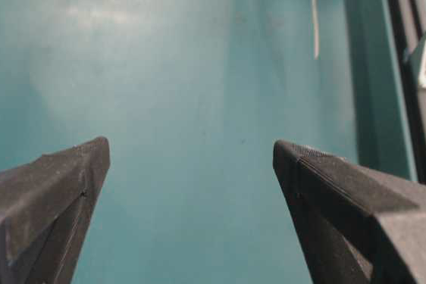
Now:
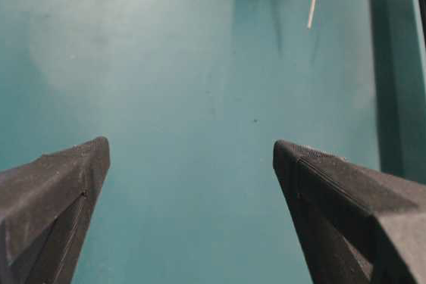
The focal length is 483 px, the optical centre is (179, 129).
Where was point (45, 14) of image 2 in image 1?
[46, 46]
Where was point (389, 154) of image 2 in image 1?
hidden
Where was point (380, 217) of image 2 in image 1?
on the gripper
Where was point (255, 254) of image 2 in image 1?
[249, 265]
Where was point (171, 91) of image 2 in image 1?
[166, 115]
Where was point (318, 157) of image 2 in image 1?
on the gripper
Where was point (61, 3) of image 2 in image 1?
[61, 36]
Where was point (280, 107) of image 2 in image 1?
[268, 130]
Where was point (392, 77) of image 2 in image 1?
[371, 102]
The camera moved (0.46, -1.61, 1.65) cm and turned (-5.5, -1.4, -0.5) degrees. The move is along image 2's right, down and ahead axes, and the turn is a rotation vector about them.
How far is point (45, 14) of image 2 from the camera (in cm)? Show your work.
Match in image 1: (46, 46)
Lens distortion: small
With the camera's turn undone = (46, 46) rotated by (5.5, 1.4, 0.5) degrees = (57, -3)
Shift in y = -3 - 14 = -17 px
Pixels from centre = -3 - 129 = -132 px
Depth = (focal length × move down - pixels from centre × move ahead) / shift = (483 × (-1.61) - (-132) × 1.65) / (-17) = (-777.63 - (-217.8)) / (-17) = -559.83 / (-17) = 32.9 cm
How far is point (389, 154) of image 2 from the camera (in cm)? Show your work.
Match in image 1: hidden, so can't triangulate
Depth by eye ≈ 28.4 cm
